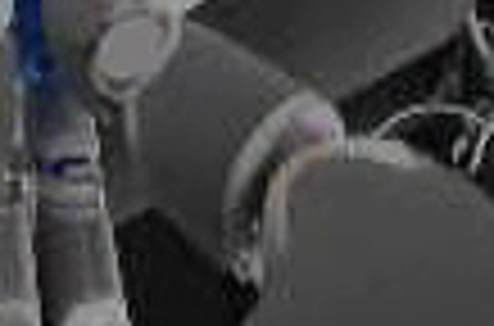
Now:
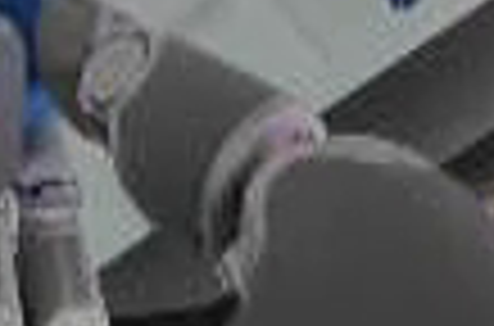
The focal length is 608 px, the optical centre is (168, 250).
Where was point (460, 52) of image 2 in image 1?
[255, 19]
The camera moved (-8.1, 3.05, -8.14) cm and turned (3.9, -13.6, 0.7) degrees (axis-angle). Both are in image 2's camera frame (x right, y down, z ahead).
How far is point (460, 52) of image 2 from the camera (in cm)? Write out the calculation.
Match in image 1: (255, 19)
Lens distortion: too large to triangulate
Estimated depth ≈ 37.7 cm
